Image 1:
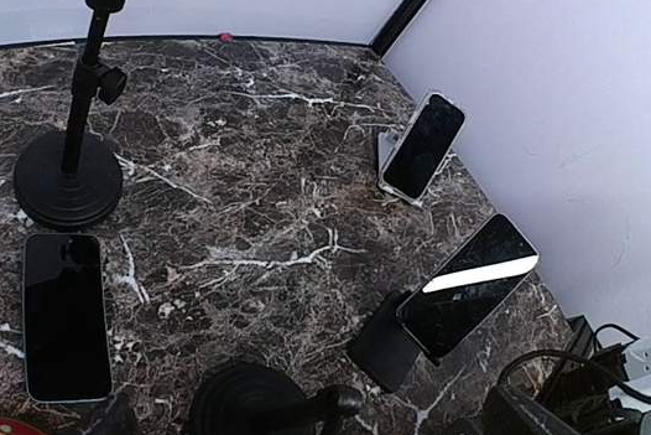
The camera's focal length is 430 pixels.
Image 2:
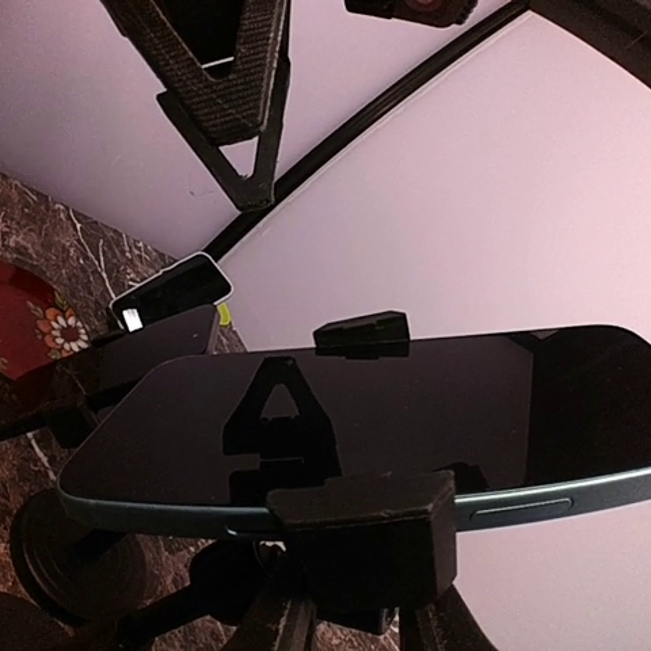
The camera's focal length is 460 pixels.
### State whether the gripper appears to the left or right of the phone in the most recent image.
left

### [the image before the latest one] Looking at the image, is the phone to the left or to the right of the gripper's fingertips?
left

